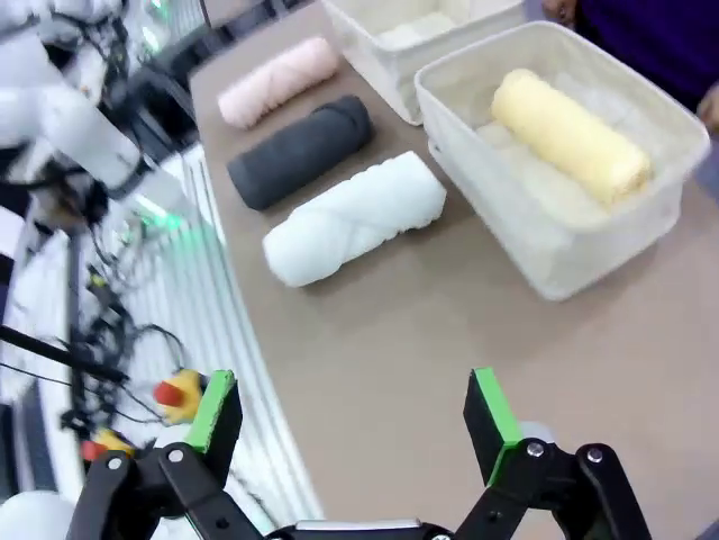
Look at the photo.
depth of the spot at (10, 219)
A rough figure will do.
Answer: ~105 cm
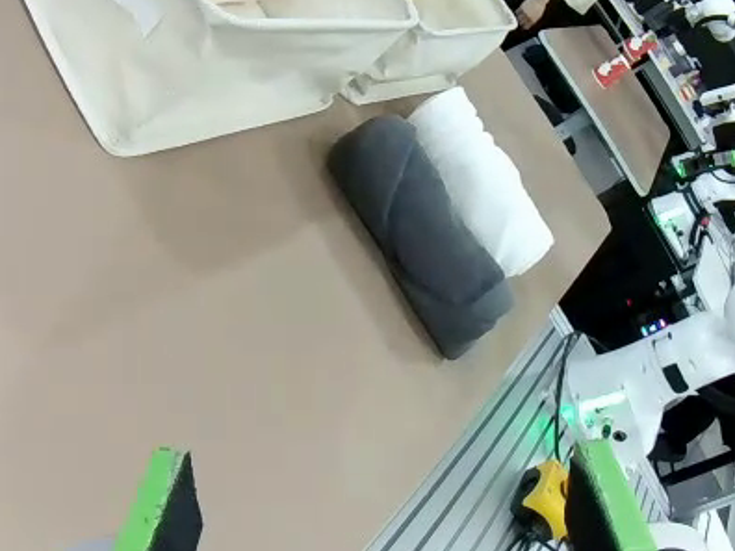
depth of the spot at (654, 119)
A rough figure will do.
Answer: ~255 cm
